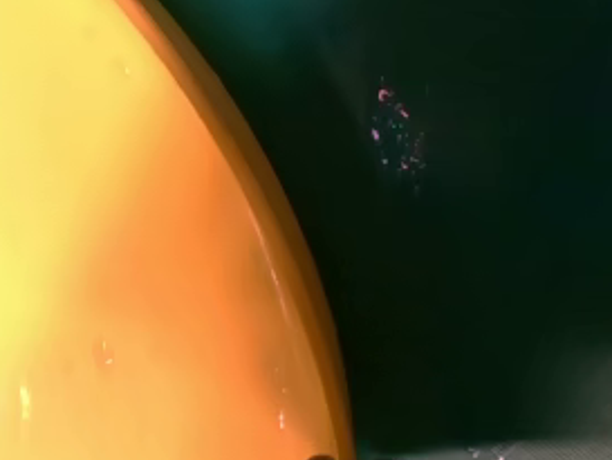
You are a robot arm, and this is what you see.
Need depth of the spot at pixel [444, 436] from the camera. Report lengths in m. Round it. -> 0.10
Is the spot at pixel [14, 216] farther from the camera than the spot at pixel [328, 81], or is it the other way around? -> spot at pixel [14, 216]
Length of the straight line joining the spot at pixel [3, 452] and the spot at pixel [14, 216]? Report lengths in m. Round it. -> 0.05
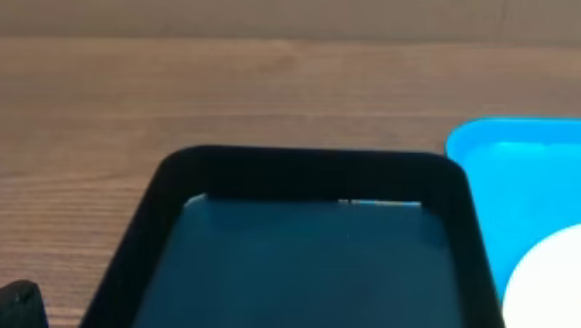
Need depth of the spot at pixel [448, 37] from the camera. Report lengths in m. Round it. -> 0.61
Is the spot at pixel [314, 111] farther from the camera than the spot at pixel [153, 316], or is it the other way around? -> spot at pixel [314, 111]
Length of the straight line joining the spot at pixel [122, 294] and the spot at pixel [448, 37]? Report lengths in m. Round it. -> 0.46
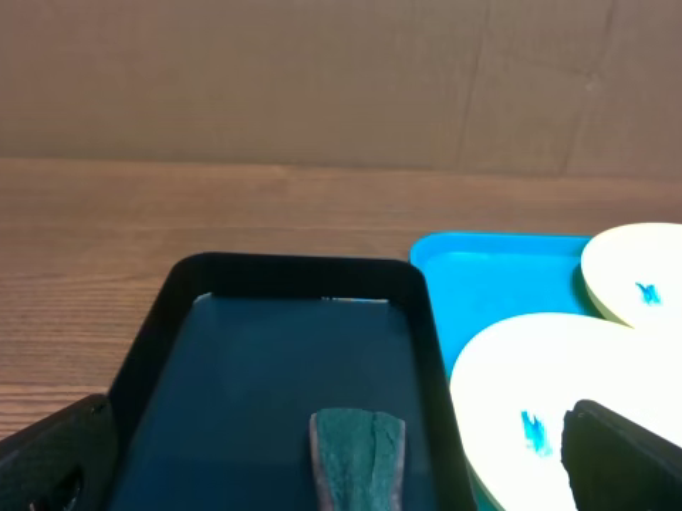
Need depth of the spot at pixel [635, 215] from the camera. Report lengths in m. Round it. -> 0.53
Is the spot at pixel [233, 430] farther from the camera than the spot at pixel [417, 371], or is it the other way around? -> spot at pixel [417, 371]
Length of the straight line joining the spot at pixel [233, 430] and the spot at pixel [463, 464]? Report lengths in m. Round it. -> 0.13
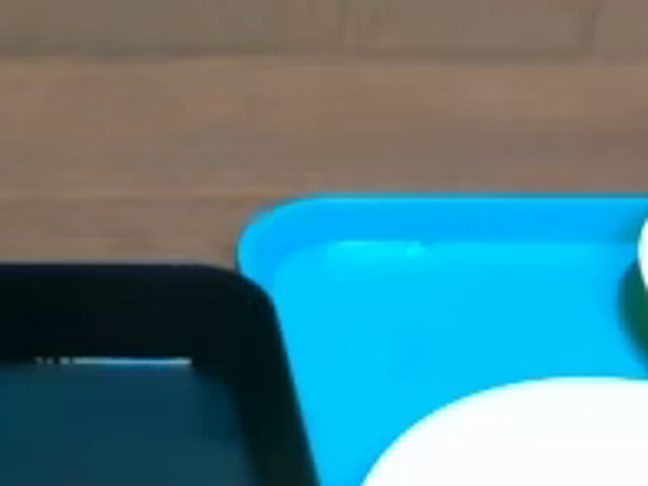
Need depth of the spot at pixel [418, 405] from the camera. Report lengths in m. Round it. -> 0.38
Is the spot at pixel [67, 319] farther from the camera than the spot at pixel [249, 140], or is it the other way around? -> spot at pixel [249, 140]
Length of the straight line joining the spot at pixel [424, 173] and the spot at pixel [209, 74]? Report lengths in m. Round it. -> 0.14
